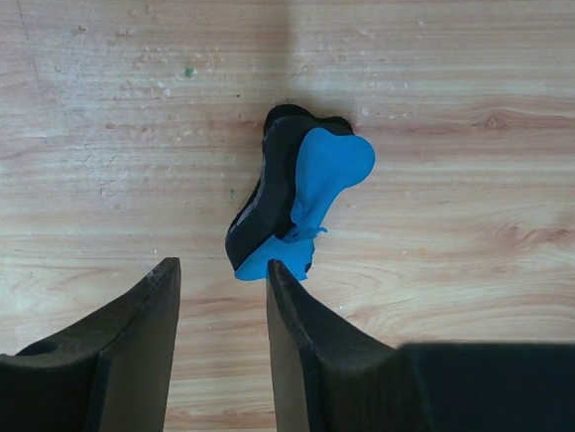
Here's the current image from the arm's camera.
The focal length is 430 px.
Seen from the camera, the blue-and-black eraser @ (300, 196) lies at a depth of sixteen centimetres.
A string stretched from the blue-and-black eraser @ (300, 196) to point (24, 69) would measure twelve centimetres.
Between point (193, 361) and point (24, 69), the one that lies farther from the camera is point (193, 361).
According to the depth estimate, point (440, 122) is eighteen centimetres from the camera.
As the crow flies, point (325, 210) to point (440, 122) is six centimetres.
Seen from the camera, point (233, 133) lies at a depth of seventeen centimetres.
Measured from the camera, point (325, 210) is seventeen centimetres away.
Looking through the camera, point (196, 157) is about eighteen centimetres away.
